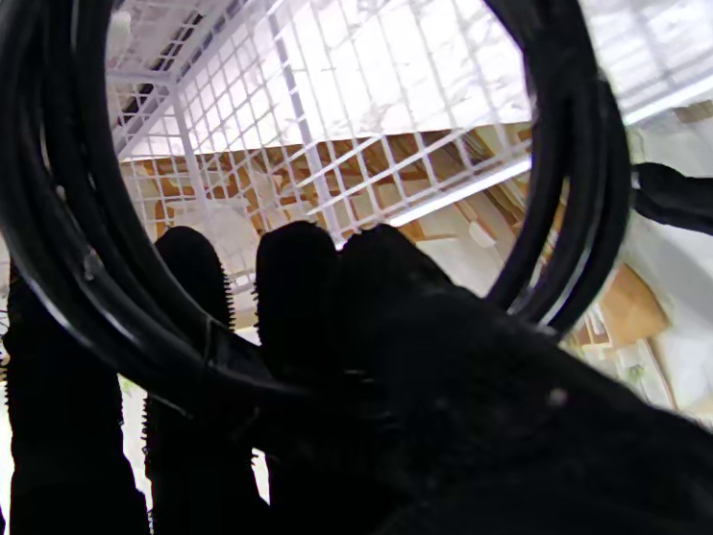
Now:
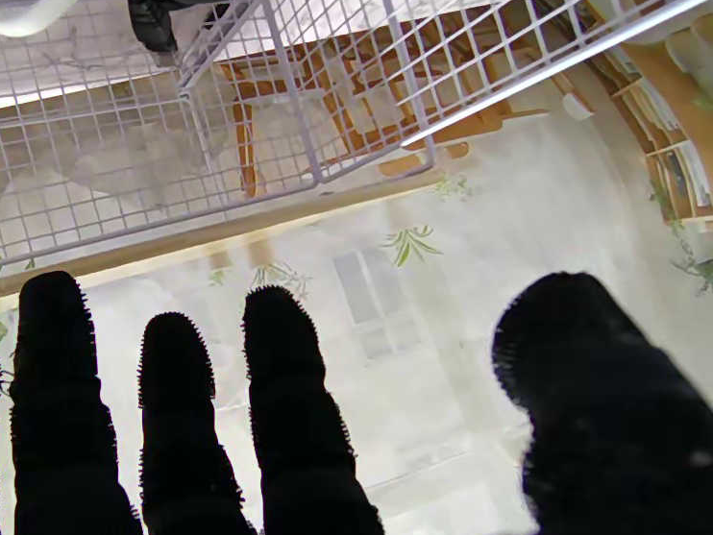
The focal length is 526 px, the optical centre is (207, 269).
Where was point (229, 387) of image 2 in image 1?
hidden
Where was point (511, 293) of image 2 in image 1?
hidden
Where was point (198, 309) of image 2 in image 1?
hidden
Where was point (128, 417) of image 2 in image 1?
out of view
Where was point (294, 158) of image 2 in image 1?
hidden
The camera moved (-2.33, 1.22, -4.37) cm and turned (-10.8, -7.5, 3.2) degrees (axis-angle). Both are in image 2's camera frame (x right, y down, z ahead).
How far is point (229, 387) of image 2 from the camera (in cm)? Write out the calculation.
Same point in image 1: hidden, so can't triangulate
Depth ≈ 66.6 cm
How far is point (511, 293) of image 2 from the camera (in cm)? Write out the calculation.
Same point in image 1: hidden, so can't triangulate
Depth ≈ 73.4 cm
